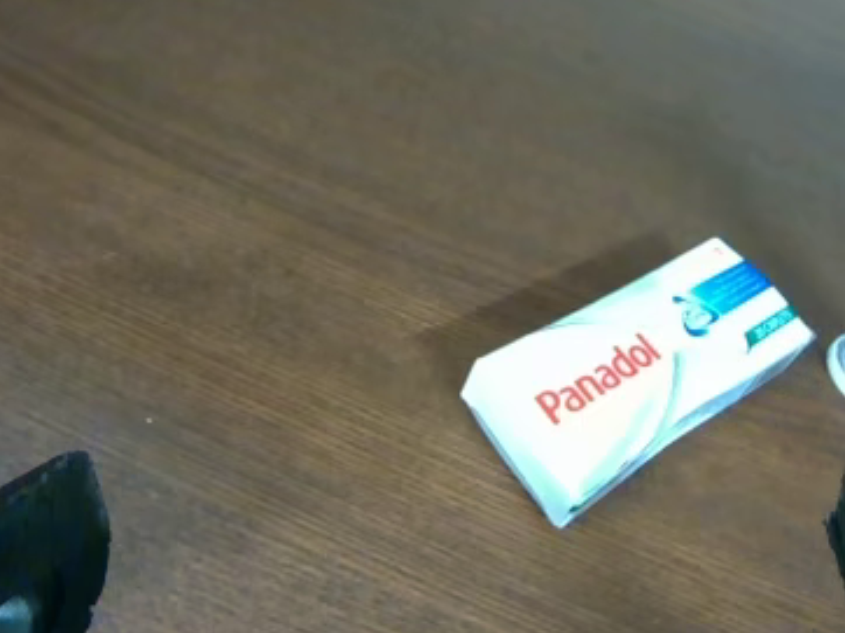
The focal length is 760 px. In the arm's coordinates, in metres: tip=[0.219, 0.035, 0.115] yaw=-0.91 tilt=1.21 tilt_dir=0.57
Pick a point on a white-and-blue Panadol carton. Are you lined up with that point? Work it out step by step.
White-and-blue Panadol carton: at (587, 395)
Where the gripper would land, going straight down: below the picture
Error right in the picture ≈ 0.060 m
Error up in the picture ≈ 0.077 m
Picture right, in the arm's axes = (cos(yaw), sin(yaw)) = (cos(-0.91), sin(-0.91)) = (0.614, -0.790)
Picture up, in the arm's axes = (-sin(yaw), cos(yaw)) = (0.790, 0.614)
Move = error right · picture right + error up · picture up = 0.060 · (0.614, -0.790) + 0.077 · (0.790, 0.614) = (0.098, 0.000) m
Target = tip + move = (0.219, 0.035) + (0.098, 0.000) = (0.317, 0.035) m
Length of the move = √(0.098² + 0.000²) = 0.098 m
Lined up (within 0.02 m)? 0.098 ≥ 0.02, so no
